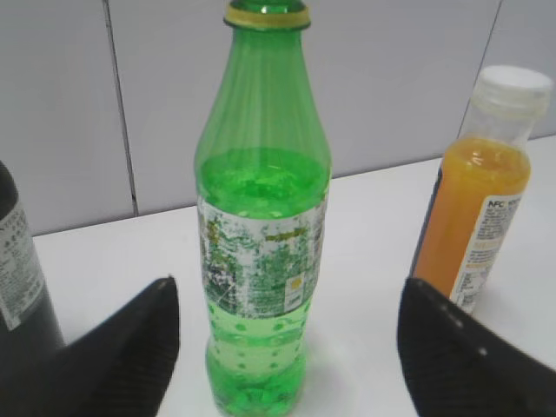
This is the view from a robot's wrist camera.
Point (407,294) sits 0.110 m from the camera.
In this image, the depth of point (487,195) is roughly 0.240 m.
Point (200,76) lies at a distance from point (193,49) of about 0.023 m.
